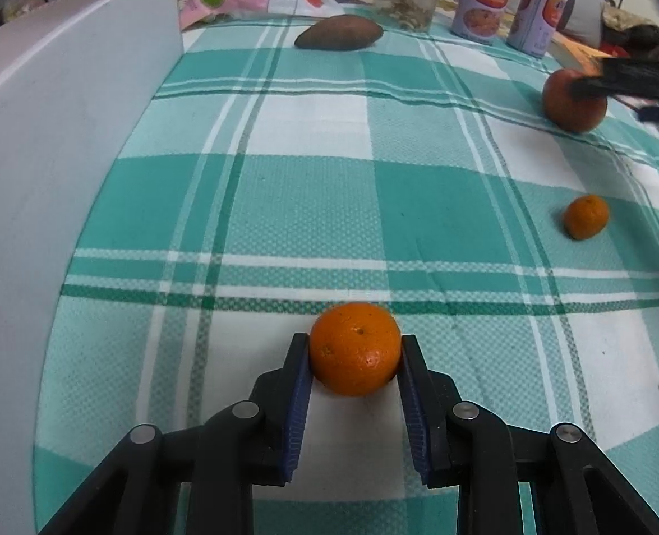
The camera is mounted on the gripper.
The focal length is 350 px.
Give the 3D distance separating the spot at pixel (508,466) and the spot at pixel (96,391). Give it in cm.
14.9 centimetres
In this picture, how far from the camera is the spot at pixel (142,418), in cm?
11.3 centimetres
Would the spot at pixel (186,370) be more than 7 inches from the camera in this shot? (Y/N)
N
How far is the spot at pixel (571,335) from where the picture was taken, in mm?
142 millimetres
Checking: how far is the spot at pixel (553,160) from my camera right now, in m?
0.222 metres
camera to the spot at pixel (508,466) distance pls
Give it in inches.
2.1 inches
